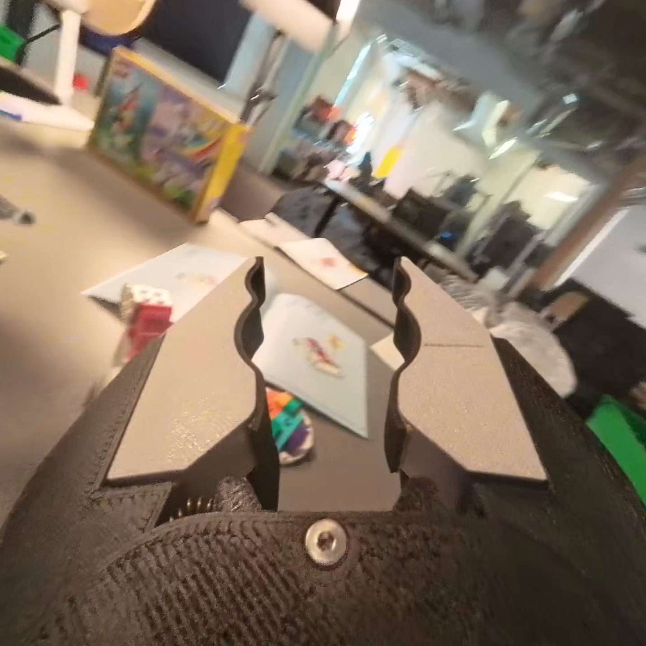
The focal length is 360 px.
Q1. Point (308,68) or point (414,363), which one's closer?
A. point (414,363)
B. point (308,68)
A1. A

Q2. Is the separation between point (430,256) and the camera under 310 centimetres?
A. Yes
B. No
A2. A

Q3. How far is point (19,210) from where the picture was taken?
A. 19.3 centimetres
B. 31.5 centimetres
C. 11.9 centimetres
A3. B

